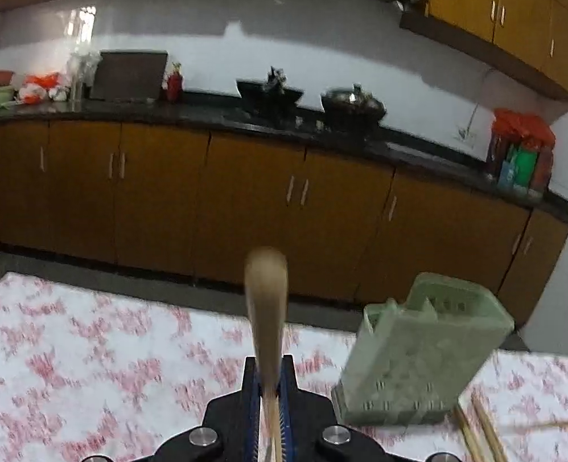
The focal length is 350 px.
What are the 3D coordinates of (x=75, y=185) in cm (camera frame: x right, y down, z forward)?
(-90.7, -22.8, 134.4)

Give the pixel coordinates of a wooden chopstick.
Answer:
(266,308)

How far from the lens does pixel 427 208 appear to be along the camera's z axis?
1439 mm

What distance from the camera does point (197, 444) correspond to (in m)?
0.066

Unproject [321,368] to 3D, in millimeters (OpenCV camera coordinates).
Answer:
(43, 150, 364)

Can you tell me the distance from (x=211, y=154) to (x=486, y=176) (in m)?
1.489

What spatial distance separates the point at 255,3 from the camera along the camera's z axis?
1594 millimetres

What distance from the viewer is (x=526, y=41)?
130.8cm

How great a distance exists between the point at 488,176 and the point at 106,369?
2046 millimetres

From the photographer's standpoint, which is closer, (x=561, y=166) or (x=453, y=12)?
(x=453, y=12)

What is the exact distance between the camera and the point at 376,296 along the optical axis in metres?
1.592

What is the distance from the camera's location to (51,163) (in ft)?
4.269

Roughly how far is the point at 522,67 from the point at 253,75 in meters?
1.486

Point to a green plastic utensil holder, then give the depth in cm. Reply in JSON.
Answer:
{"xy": [419, 351], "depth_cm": 25.7}

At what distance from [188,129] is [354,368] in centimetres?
121.0

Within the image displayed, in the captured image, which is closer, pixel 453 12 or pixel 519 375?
pixel 519 375

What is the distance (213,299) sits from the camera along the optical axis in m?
1.512

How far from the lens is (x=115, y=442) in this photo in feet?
0.727

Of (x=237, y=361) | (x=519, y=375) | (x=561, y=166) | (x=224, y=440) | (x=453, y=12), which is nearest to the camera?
(x=224, y=440)
